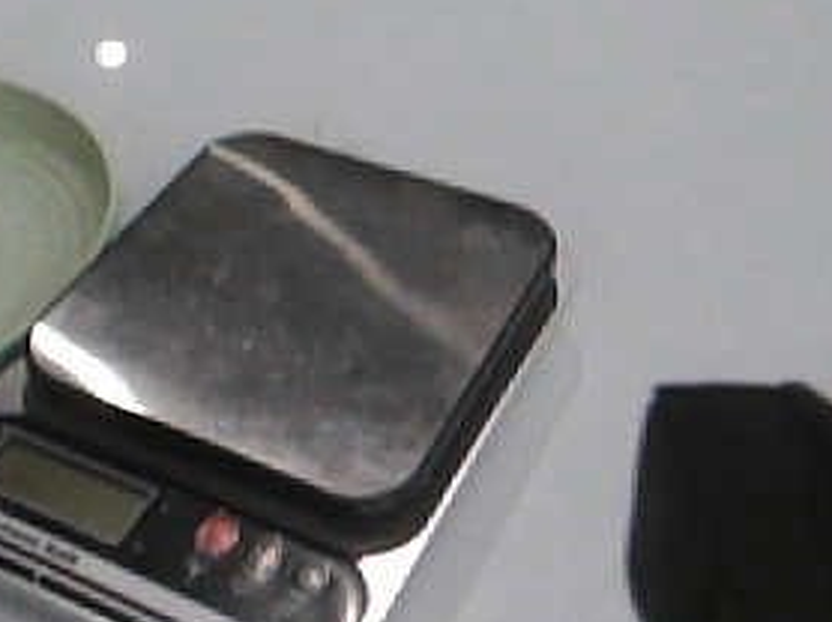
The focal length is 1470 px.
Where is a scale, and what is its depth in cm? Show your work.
Pixel: (270, 381)
Edge pixels: (66, 291), (453, 496)
Size in the image = sqrt((453 - 66)**2 + (496 - 291)**2) = 438 px
Real size ~ 14.0 cm
Depth = focal length * real size / size in the image = 1470 * 14.0 / 438 = 47.0 cm
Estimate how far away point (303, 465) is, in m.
0.413
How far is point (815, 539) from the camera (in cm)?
9.2
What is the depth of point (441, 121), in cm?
61.6
